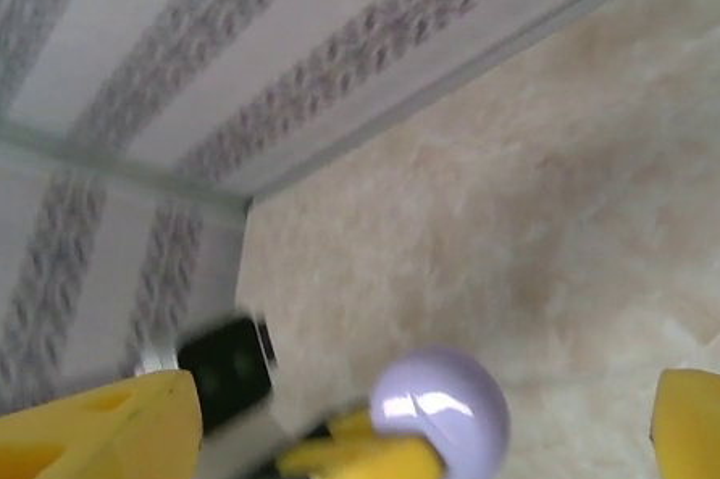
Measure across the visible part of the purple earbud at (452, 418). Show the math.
True size ≈ 4.6 cm
Opposite edges: (393, 364), (500, 463)
Size in pixels = sqrt((500 - 393)^2 + (463 - 364)^2) = 146 px
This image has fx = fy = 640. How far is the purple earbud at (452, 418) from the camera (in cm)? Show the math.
Distance from the camera = focal length * true size / size in pixels = 640 * 4.6 / 146 = 20.2 cm
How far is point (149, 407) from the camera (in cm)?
7.9
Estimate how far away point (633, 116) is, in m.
0.435
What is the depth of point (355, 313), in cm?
60.6
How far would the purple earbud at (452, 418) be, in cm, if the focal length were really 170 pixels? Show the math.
Distance from the camera = focal length * true size / size in pixels = 170 * 4.6 / 146 = 5.4 cm
